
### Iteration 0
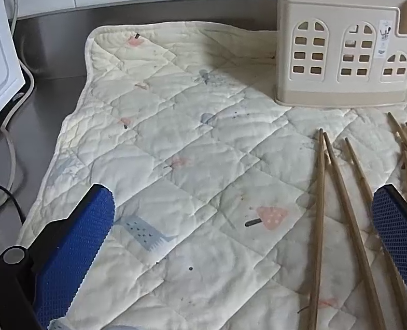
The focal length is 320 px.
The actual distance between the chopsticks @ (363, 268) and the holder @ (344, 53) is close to 256 millimetres.

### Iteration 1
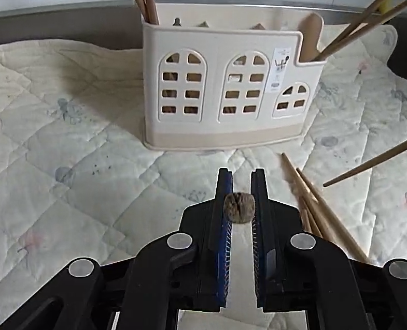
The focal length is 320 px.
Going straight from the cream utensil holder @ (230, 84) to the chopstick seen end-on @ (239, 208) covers 199 millimetres.
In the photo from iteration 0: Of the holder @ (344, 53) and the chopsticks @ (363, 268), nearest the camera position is the chopsticks.
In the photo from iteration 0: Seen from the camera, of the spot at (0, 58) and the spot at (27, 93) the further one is the spot at (27, 93).
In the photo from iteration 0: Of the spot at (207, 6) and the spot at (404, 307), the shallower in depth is the spot at (404, 307).
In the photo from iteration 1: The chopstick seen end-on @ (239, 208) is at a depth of 127 millimetres.
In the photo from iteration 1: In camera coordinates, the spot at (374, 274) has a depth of 73 millimetres.
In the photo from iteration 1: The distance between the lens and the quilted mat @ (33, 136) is 339 millimetres.
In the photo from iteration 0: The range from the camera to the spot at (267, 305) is 217 millimetres.
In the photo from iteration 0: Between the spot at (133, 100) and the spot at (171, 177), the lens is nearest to the spot at (171, 177).
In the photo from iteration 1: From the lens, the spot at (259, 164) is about 346 millimetres away.
